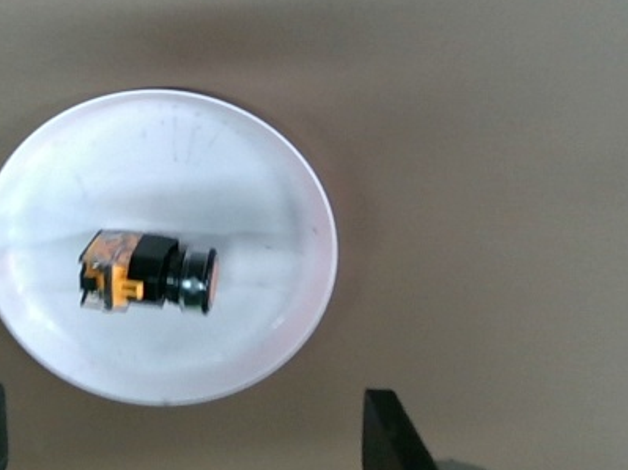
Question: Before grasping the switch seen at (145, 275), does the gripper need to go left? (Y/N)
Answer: Y.

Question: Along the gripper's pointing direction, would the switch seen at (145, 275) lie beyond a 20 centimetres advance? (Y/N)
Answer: N.

